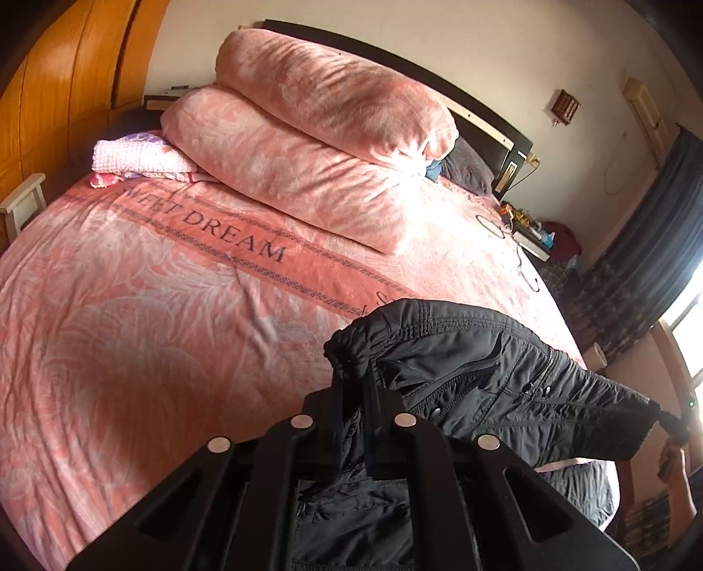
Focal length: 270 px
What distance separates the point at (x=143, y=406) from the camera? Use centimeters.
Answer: Roughly 20.3 cm.
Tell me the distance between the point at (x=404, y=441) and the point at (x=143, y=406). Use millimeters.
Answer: Somewhere around 279 mm.
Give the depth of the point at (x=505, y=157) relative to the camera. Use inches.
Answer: Depth: 56.9 in.
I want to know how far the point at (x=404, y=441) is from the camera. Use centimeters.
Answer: Maybe 6.9 cm.
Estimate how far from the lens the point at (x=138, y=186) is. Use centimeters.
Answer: Around 39.3 cm.
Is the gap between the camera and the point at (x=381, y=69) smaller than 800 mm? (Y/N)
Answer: Y
